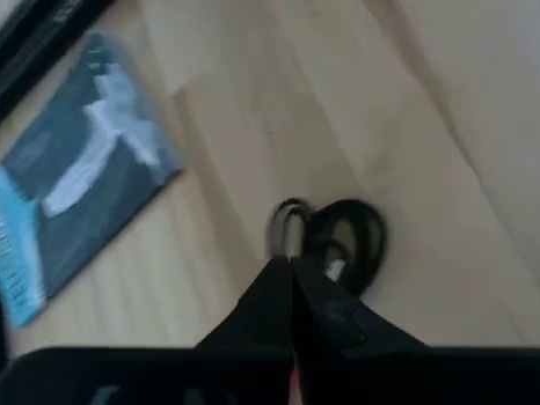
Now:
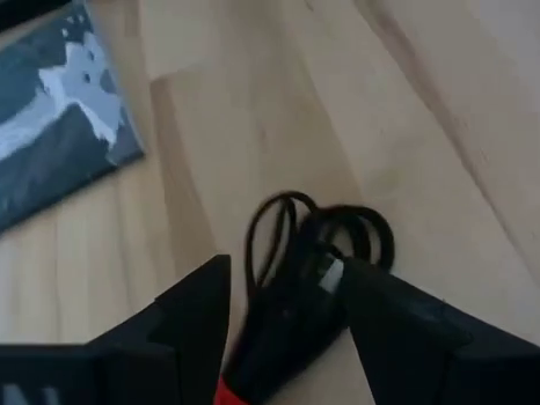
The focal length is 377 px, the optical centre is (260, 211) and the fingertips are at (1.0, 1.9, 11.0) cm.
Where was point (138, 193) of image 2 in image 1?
[185, 203]
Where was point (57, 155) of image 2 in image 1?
[120, 183]
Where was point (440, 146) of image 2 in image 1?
[427, 118]
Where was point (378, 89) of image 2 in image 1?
[365, 66]
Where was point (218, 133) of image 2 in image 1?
[233, 139]
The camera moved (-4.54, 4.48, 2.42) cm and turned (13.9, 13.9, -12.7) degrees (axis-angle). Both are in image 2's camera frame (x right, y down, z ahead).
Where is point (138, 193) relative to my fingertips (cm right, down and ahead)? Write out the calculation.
Same point in image 1: (185, 203)
Lens distortion: small
Corrected for the turn = (185, 203) rotated by (-13.9, -13.9, 12.7) degrees = (74, 270)
Shift in y = 270 − 193 = 77 px
Pixels from centre = 270 − 211 = 59 px
Depth = (focal length × move down − pixels from centre × move ahead) / shift = (377 × 4.48 − 59 × 2.42) / 77 = (1688.96 − 142.78) / 77 = 1546.18 / 77 = 20.1 cm
Right of the camera = (x − centre x) × depth / focal length = (138 − 260) × 20.1 / 377 = -6.5 cm
Down from the camera = (y − centre y) × depth / focal length = (193 − 211) × 20.1 / 377 = -1.0 cm
Offset = (right, down, depth) − fingertips = (-6.5, -1.0, 20.1) − (1.0, 1.9, 11.0) = (-7.5, -2.9, 9.1) cm
Between the fingers? no
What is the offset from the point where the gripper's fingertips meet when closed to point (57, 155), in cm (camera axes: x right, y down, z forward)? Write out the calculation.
Same point in image 1: (120, 183)
Lens distortion: small
Corrected for the turn = (120, 183) rotated by (-13.9, -13.9, 12.7) degrees = (4, 232)
Shift in y = 232 − 155 = 77 px
Pixels from centre = 232 − 211 = 21 px
Depth = (focal length × move down − pixels from centre × move ahead) / shift = (377 × 4.48 − 21 × 2.42) / 77 = (1688.96 − 50.82) / 77 = 1638.14 / 77 = 21.3 cm
Right of the camera = (x − centre x) × depth / focal length = (57 − 260) × 21.3 / 377 = -11.5 cm
Down from the camera = (y − centre y) × depth / focal length = (155 − 211) × 21.3 / 377 = -3.2 cm
Offset = (right, down, depth) − fingertips = (-11.5, -3.2, 21.3) − (1.0, 1.9, 11.0) = (-12.5, -5.1, 10.3) cm
Between the fingers? no
